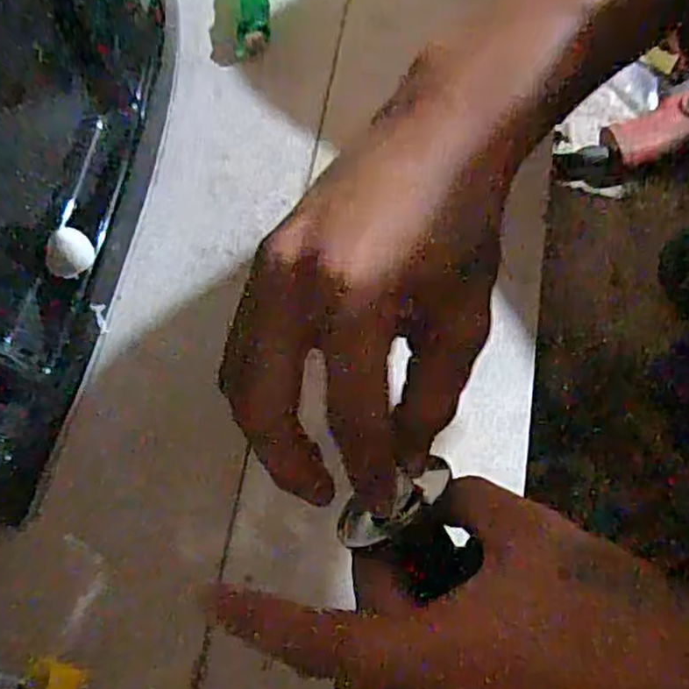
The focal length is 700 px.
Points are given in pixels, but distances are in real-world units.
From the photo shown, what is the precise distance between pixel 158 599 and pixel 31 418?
13.2 centimetres

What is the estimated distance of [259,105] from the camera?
1.805 ft

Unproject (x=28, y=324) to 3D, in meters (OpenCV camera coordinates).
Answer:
(-0.189, -0.010, 0.414)

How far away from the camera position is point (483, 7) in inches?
23.39

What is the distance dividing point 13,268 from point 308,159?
226mm

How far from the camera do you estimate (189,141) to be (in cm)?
51.7

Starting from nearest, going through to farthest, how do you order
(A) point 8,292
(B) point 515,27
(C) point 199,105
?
(A) point 8,292 < (C) point 199,105 < (B) point 515,27

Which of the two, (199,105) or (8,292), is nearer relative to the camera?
(8,292)

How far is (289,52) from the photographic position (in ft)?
1.870

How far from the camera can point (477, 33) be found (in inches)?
23.62

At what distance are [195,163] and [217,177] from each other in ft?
0.062

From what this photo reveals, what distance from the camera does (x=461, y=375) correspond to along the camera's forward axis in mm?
247

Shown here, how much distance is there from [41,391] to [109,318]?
0.222 feet

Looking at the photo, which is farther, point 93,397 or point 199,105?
point 199,105

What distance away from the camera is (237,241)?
0.499m

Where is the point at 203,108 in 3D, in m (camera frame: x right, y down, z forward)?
(-0.105, -0.172, 0.531)

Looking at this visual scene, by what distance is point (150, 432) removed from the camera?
0.436 metres

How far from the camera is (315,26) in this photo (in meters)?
0.582

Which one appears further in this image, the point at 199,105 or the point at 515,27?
the point at 515,27

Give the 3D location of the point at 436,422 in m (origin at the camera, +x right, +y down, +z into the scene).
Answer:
(0.032, 0.029, 0.250)

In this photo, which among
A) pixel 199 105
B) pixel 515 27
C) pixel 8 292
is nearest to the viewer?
pixel 8 292

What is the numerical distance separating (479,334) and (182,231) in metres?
0.303

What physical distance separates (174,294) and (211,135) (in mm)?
129
